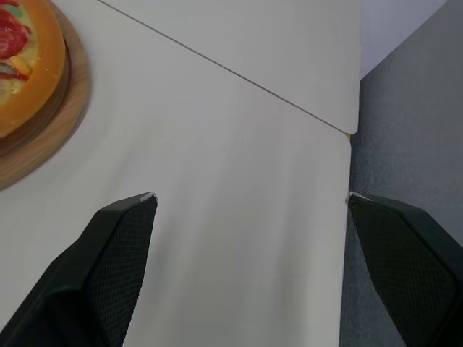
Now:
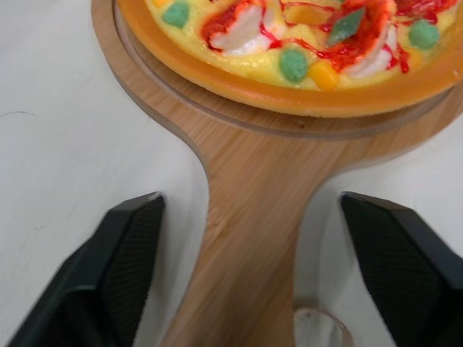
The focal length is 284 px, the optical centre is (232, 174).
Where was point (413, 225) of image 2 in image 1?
on the gripper
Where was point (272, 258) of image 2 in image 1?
out of view
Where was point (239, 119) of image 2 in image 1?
out of view
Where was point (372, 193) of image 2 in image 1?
out of view
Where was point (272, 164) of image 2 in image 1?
out of view
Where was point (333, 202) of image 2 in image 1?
out of view
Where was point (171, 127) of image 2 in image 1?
out of view
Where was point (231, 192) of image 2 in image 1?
out of view
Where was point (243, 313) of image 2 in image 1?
out of view
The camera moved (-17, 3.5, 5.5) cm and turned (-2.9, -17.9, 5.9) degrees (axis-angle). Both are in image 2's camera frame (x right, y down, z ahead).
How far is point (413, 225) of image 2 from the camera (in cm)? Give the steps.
Same point in image 1: it moves with the camera, so can't triangulate
Depth by eye ≈ 6.9 cm
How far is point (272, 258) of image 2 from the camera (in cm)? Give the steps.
Same point in image 1: out of view, so can't triangulate
Depth by eye ≈ 8.9 cm
